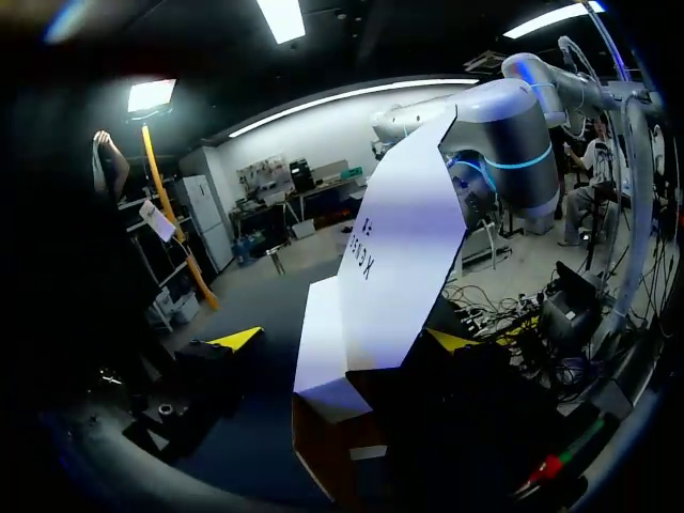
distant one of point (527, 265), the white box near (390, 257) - point (527, 265)
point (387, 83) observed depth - 3.77 meters
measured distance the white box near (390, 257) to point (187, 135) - 5.61 meters
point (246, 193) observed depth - 4.65 meters
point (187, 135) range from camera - 3.65 meters
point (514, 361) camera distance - 0.74 meters
